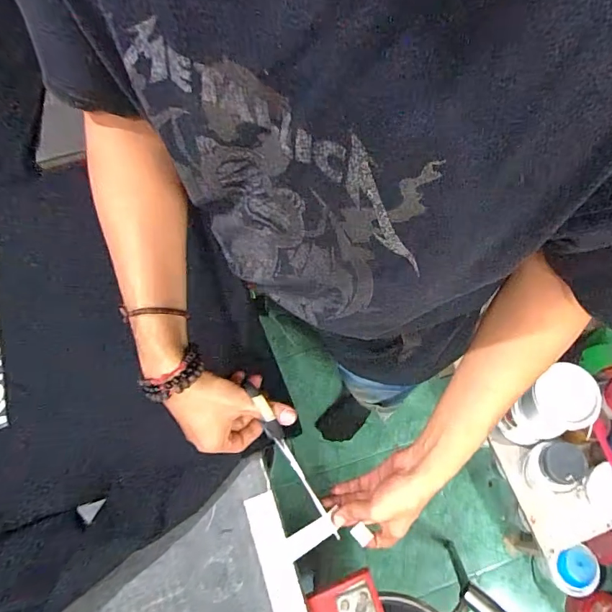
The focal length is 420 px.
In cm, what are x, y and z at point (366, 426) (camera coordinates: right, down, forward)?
(20.9, 40.2, 137.3)

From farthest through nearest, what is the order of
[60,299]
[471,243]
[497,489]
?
[497,489] → [60,299] → [471,243]

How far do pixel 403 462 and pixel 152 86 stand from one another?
1.329 ft

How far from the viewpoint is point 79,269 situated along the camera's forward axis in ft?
2.468

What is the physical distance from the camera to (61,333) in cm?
69.2

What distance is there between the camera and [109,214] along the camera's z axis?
1.399 ft

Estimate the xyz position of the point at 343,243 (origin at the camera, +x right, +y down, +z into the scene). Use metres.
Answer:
(0.026, -0.038, 0.267)

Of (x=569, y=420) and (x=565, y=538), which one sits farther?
(x=565, y=538)

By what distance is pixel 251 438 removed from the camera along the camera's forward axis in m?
0.491

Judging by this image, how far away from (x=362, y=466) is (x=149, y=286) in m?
1.102

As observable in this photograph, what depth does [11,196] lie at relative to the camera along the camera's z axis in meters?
0.764

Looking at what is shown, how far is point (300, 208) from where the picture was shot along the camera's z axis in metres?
0.273

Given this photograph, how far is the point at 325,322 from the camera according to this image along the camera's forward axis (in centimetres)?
40.6

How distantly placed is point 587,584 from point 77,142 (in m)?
1.510

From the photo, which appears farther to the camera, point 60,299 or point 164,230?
point 60,299

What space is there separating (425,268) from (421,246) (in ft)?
0.083

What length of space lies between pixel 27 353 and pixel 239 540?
1.303ft

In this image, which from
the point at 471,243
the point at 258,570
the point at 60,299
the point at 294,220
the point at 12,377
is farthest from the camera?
the point at 60,299

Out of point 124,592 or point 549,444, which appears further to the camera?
point 549,444

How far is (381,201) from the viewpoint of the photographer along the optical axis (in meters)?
0.222

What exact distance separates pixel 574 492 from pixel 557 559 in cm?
24.9

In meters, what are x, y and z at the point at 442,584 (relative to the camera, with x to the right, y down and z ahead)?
(0.396, 0.798, 1.133)

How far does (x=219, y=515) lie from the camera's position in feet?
1.634
